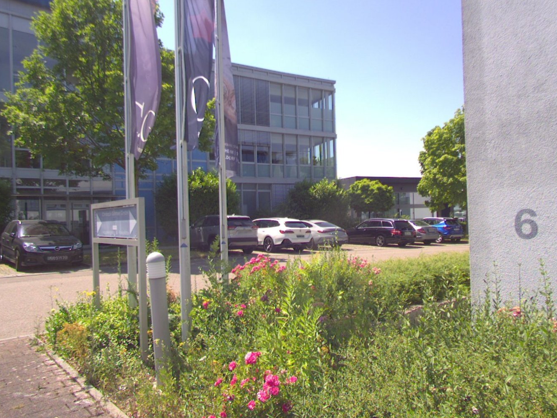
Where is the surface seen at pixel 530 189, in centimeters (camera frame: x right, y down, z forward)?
(335, -25, 550)

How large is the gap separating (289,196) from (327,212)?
2.84m

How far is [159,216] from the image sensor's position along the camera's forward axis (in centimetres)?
2295

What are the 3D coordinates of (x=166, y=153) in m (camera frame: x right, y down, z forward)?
(-4.02, -1.93, 15.10)

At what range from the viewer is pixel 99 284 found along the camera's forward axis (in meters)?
10.2

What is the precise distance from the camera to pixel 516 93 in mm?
5614

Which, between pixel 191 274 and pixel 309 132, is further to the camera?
pixel 309 132

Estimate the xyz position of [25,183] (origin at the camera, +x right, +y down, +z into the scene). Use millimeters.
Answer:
(-13507, -1342, 22529)

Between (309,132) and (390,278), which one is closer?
(390,278)

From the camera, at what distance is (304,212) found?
89.7 feet

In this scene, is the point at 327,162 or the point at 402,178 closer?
the point at 327,162

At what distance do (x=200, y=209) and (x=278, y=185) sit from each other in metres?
8.92

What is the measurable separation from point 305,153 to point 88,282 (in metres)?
28.3

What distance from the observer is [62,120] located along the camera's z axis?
14.1 m

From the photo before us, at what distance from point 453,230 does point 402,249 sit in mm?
5331

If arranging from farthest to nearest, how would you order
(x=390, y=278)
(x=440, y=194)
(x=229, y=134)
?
1. (x=440, y=194)
2. (x=390, y=278)
3. (x=229, y=134)

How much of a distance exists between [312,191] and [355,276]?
1948 cm

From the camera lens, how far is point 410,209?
50.3m

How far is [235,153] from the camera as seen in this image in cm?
703

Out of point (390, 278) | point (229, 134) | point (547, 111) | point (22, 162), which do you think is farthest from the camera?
point (22, 162)

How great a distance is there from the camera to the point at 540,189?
17.7 feet

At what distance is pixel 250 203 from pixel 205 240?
1184 centimetres

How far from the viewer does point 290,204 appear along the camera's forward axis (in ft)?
90.1
